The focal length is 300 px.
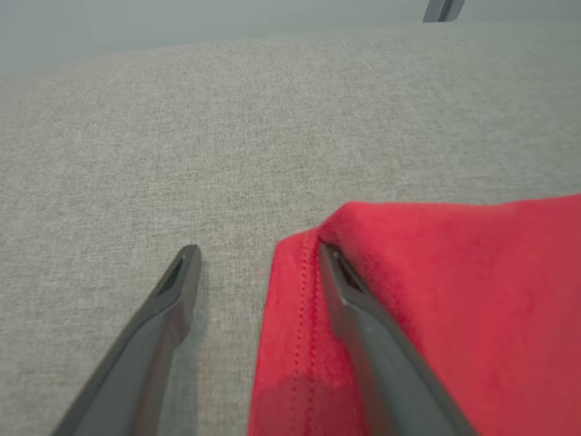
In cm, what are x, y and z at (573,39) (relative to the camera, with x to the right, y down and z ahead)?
(20.3, -12.8, 21.8)

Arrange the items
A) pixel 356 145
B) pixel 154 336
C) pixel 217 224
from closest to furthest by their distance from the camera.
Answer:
pixel 154 336, pixel 217 224, pixel 356 145

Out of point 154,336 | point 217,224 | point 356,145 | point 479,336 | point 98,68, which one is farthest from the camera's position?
point 98,68

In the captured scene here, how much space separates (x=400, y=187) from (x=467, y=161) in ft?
0.117

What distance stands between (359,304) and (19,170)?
0.585 feet

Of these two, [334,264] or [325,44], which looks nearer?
[334,264]

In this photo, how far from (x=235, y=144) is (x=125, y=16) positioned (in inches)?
16.90

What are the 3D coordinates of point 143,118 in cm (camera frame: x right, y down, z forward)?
(-8.4, -5.7, 16.4)

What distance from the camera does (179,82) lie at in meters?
0.189

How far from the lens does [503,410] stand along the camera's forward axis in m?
0.080

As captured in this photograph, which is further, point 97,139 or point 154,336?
point 97,139

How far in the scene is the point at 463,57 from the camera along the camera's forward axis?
19.9cm

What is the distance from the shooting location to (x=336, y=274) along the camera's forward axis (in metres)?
0.088

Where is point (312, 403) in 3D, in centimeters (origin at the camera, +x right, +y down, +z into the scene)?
(0.6, 5.3, 8.2)

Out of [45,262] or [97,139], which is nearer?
[45,262]

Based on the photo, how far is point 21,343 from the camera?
0.297 ft

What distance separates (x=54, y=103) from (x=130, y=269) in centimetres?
15.3

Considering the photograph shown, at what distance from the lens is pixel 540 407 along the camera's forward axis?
3.14 inches

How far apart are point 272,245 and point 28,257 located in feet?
0.330

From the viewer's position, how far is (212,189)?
0.129 metres

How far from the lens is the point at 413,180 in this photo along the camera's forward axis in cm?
13.1

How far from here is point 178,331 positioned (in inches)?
3.03

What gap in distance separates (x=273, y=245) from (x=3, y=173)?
15.0 centimetres
